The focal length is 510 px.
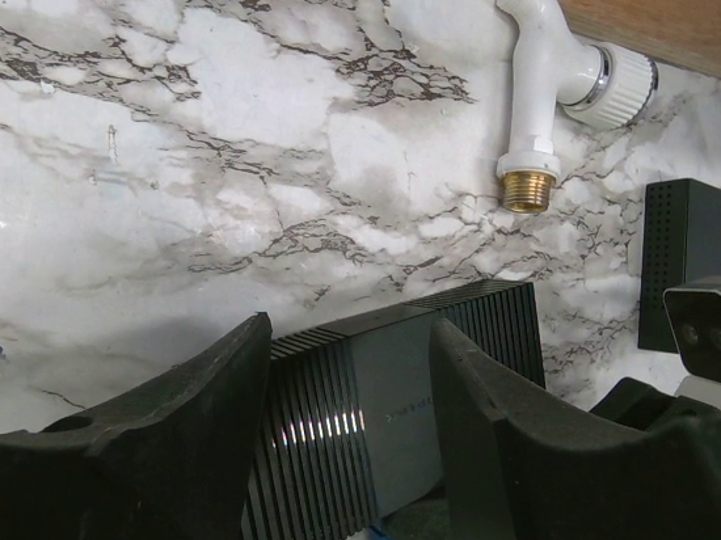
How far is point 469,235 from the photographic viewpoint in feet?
0.751

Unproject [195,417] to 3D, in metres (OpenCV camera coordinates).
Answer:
(-0.026, 0.023, 0.081)

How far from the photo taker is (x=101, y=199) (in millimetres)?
152

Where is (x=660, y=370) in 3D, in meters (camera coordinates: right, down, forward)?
(0.186, 0.062, 0.312)

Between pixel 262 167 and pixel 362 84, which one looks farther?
pixel 362 84

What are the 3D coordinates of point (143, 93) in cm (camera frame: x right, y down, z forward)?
(-6.7, -5.4, 15.8)

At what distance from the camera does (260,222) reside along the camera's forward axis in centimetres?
17.8

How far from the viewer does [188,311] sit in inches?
6.51

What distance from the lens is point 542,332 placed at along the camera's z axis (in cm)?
25.4

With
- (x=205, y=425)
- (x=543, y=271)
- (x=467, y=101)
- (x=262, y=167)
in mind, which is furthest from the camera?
(x=543, y=271)

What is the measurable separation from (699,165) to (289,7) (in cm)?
29.8

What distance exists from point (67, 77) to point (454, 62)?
5.95 inches

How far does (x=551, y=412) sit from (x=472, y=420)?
0.52 inches

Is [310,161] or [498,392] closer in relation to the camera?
[498,392]

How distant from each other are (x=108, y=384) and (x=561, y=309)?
210 mm

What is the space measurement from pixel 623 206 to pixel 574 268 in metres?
0.057

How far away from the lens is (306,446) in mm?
158

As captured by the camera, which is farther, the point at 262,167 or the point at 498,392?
the point at 262,167

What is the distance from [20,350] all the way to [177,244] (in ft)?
0.169

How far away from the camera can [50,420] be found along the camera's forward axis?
0.146 metres

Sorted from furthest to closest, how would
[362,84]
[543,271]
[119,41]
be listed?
[543,271], [362,84], [119,41]

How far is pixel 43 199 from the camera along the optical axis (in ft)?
0.474

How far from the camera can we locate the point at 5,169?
140 millimetres
